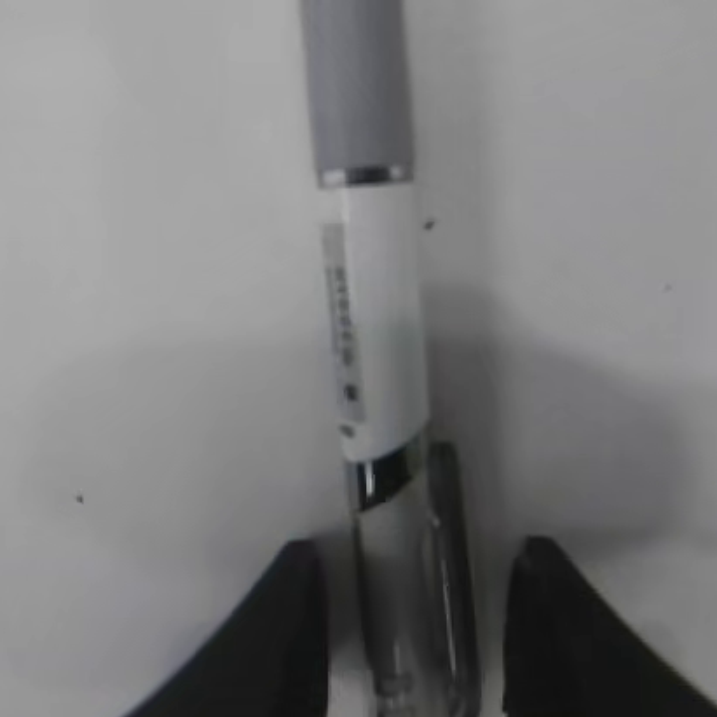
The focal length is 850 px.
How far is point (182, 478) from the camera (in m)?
0.12
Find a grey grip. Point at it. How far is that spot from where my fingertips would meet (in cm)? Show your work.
Where the fingertips would meet: pixel (413, 564), depth ≈ 12.1 cm
Grey grip: pixel (358, 82), depth ≈ 9.4 cm
Forward = object depth - fingertip depth = 9.4 - 12.1 = -2.7 cm
Right of the fingertips ≈ -0.6 cm
Down from the fingertips ≈ -5.9 cm
Total distance = √(forward² + right² + down²) = √((-2.7)² + (-0.6)² + (-5.9)²) = 6.5 cm
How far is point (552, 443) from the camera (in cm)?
11.6
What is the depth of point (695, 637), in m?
0.12
